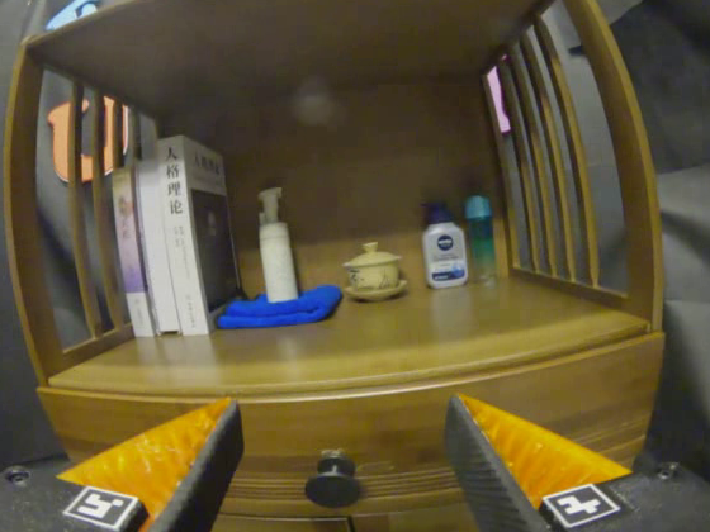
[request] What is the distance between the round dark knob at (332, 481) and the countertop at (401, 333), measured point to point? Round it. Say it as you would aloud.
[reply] nineteen centimetres
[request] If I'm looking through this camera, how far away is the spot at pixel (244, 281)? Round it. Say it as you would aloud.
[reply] sixty-two centimetres
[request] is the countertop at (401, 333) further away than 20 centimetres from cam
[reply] yes
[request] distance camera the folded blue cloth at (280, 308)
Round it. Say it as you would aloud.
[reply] forty-eight centimetres
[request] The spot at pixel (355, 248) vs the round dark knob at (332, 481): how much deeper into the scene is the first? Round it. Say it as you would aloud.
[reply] thirty-nine centimetres
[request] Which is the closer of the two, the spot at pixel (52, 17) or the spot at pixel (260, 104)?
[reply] the spot at pixel (260, 104)
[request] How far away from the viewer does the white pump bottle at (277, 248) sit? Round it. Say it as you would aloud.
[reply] fifty-seven centimetres
